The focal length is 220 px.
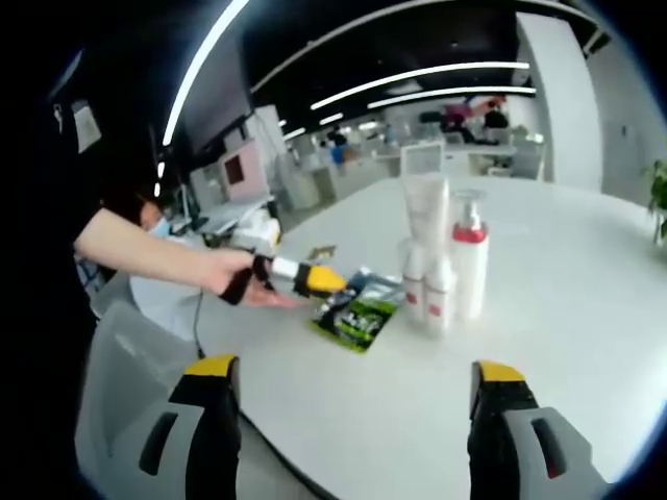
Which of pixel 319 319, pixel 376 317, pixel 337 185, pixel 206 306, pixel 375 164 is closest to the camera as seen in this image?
pixel 376 317

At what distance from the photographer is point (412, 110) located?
10.948ft

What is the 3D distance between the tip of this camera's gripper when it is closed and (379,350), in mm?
147

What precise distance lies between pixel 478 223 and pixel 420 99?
4.337 m

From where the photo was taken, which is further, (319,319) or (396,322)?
(319,319)

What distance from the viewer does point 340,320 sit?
12.69 inches

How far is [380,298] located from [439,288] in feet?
0.467

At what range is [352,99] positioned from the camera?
365.2 cm

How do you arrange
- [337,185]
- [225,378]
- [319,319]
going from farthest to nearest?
[337,185] > [319,319] > [225,378]

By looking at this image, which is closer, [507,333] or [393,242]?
[507,333]

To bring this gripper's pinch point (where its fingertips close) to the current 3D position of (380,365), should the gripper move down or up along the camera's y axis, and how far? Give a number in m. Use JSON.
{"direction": "down", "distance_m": 0.069}

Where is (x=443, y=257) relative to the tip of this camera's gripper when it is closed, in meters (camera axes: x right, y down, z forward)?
(0.085, -0.058, 0.078)

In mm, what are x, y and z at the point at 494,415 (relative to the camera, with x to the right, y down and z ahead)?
(51, 54, 50)

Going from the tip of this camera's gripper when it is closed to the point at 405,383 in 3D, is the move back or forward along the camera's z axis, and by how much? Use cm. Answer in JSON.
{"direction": "forward", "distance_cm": 8.1}

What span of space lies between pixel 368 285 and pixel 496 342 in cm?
22.7

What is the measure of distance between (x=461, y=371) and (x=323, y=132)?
509.2 centimetres

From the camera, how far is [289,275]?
11.29 inches

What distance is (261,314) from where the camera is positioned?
1.269 ft

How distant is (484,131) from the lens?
2.590m

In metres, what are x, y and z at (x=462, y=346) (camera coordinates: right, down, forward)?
(0.139, 0.103, 0.227)

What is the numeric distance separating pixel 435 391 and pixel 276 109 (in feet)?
17.206

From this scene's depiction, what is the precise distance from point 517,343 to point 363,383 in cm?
19.5

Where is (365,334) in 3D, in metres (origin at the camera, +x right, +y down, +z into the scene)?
(0.025, 0.100, 0.286)

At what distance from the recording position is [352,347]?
0.273m

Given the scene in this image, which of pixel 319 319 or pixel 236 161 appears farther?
pixel 236 161

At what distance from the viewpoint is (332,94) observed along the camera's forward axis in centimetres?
367.6

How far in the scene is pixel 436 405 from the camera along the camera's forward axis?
0.175 metres
